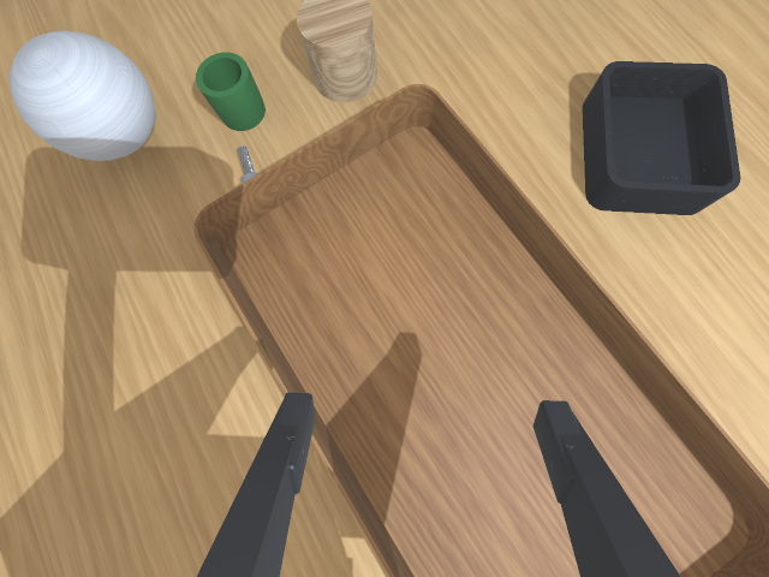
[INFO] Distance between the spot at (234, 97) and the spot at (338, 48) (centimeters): 6.5 cm
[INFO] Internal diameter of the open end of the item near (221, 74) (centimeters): 2.3 cm
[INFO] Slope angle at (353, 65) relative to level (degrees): 90°
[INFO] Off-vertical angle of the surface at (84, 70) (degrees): 54°
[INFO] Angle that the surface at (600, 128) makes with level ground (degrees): 88°
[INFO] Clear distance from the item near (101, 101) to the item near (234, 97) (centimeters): 2.9 cm
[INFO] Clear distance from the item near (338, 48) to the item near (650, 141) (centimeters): 13.1 cm
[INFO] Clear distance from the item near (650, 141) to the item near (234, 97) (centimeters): 19.9 cm
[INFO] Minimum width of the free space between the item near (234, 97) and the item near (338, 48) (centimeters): 3.4 cm
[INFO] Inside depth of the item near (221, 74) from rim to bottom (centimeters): 2.9 cm
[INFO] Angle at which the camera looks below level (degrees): 75°
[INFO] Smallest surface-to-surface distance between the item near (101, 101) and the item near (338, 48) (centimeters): 9.4 cm
